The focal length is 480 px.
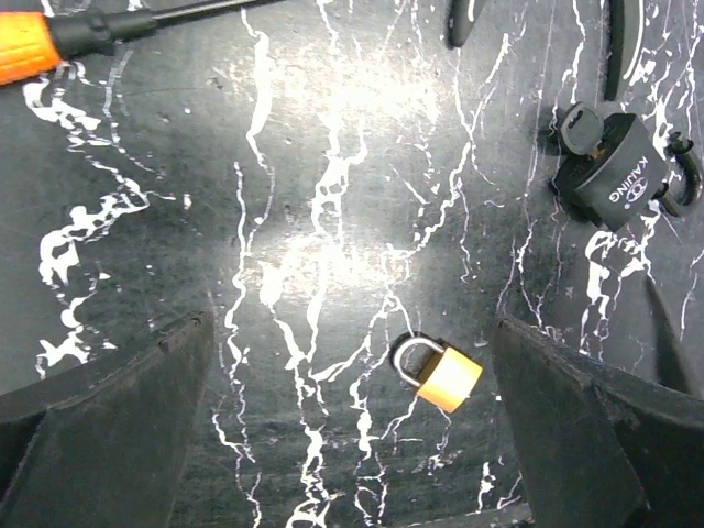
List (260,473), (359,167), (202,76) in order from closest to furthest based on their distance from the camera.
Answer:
1. (202,76)
2. (359,167)
3. (260,473)

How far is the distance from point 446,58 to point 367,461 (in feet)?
0.824

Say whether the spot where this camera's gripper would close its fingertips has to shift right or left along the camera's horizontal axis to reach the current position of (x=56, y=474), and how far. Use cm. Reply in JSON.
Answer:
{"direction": "left", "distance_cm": 4.5}

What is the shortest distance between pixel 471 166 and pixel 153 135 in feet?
0.564

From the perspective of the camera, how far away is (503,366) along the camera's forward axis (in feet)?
0.453

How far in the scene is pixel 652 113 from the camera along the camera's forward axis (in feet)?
0.981

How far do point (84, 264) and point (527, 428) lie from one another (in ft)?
0.714

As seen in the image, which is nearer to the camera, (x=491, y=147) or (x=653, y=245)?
(x=491, y=147)

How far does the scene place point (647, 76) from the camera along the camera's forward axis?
291 mm

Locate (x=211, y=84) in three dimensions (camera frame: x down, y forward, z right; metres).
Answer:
(-0.087, 0.231, -0.068)

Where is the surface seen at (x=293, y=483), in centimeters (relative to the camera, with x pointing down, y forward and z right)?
(14.0, 30.2, -3.8)

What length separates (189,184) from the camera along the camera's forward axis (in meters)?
0.240

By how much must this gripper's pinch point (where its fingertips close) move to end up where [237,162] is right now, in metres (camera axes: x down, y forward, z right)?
(-0.071, 0.094, -0.058)

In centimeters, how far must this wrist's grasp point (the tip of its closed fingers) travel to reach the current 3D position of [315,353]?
13.9

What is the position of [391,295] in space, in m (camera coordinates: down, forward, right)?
(0.019, 0.285, 0.023)

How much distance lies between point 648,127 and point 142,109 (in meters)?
0.300

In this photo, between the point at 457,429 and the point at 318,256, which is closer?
the point at 318,256

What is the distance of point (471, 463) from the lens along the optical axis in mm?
336

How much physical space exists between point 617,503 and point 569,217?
0.255 meters

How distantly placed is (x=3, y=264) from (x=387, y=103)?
8.15 inches

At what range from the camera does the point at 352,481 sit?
31.4 cm

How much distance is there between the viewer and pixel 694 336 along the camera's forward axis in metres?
0.361

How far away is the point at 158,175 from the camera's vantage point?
0.235 m

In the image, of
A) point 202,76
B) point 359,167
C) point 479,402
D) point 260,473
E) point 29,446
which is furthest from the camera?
point 479,402

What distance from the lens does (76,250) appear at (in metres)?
0.234

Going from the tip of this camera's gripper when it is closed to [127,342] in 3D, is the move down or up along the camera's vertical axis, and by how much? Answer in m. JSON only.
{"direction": "down", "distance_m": 0.023}
